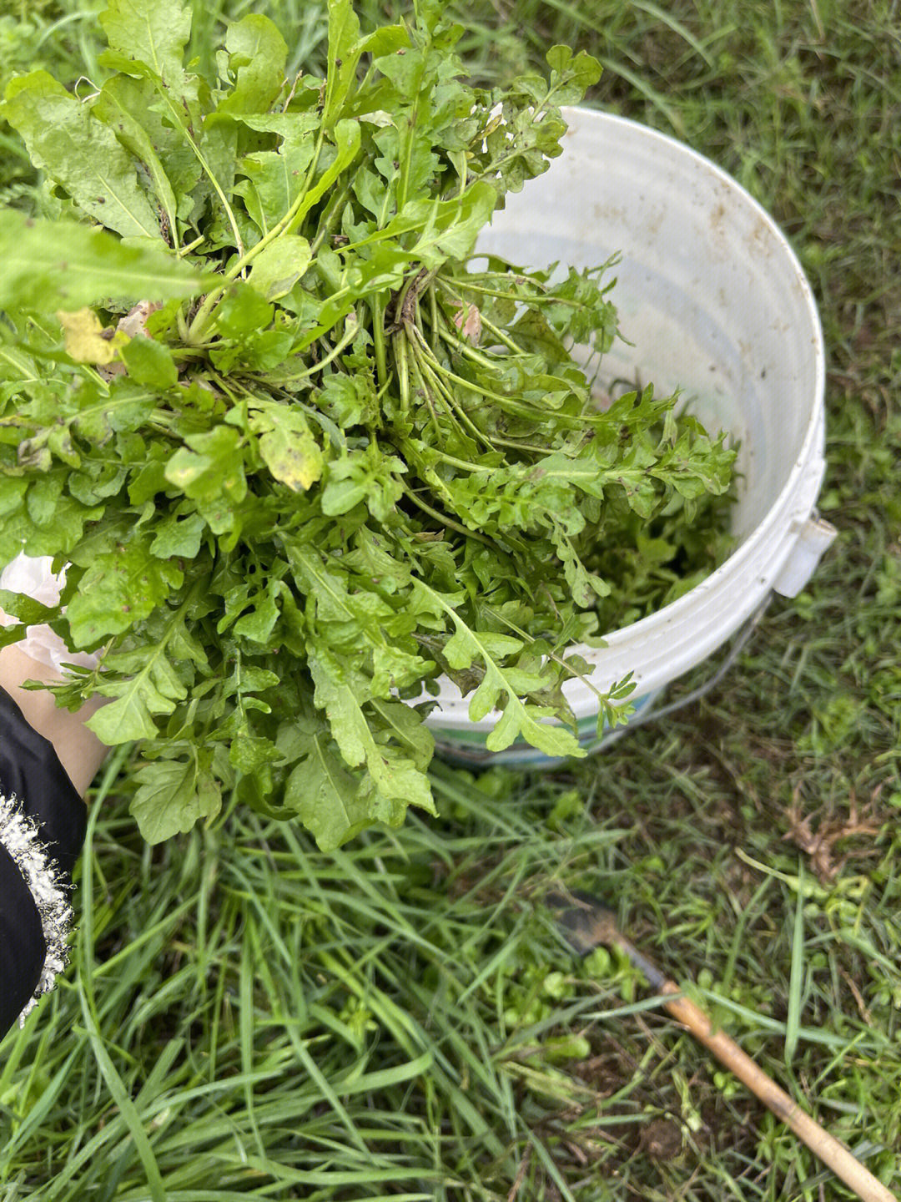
[INFO] camera-to-yellowing leaf at (90, 336) distance: 43 cm.
[INFO] depth at the green leaf at (365, 748): 48 cm.
[INFO] the yellowing leaf at (90, 336) distance from the serrated green leaf at (325, 795): 20 cm.
